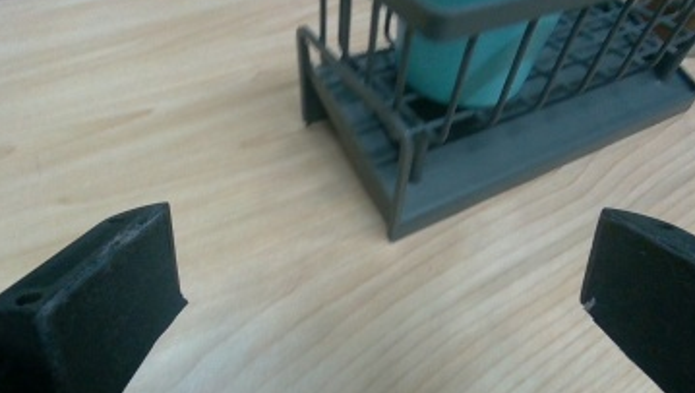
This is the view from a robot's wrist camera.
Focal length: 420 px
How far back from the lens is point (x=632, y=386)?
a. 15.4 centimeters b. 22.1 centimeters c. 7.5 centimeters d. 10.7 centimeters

a

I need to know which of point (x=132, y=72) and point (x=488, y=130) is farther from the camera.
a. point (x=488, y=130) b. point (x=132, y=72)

b

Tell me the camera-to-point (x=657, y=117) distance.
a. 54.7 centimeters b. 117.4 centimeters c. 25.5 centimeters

c

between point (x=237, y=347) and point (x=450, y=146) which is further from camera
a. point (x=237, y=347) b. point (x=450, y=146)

b

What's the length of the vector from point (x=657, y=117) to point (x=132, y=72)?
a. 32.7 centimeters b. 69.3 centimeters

a

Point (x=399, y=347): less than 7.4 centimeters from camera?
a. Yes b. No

b

